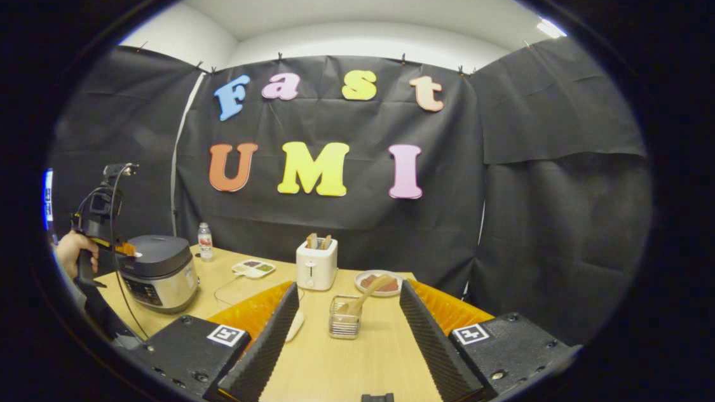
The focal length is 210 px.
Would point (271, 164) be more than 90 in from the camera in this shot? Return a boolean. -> false
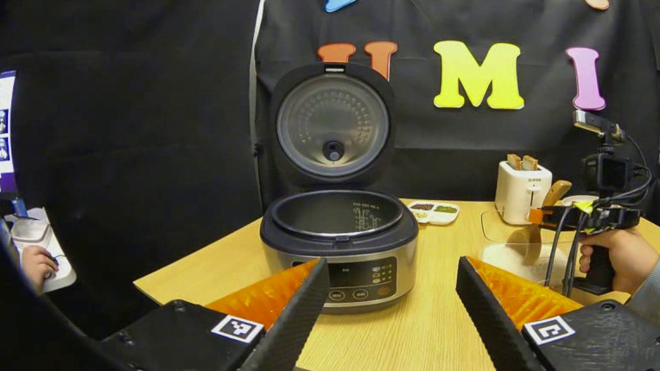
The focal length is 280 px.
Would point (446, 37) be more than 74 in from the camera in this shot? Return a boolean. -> false
